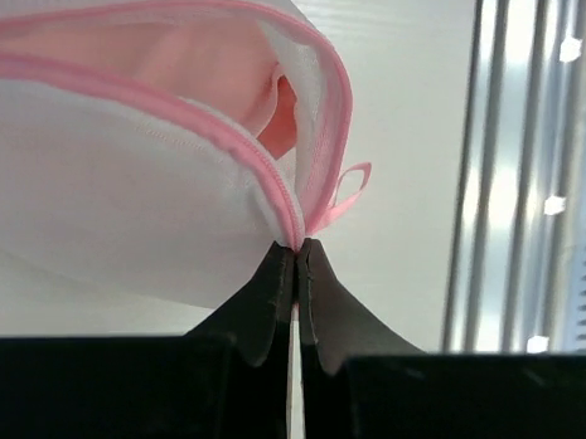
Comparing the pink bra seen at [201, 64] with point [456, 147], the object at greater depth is point [456, 147].
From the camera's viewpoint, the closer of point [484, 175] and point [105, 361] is point [105, 361].
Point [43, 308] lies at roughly 26.3 cm from the camera.
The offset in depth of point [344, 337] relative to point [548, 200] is -25.9 cm.
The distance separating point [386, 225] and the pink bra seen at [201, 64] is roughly 17.9 cm.
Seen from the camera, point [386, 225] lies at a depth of 31.0 cm.
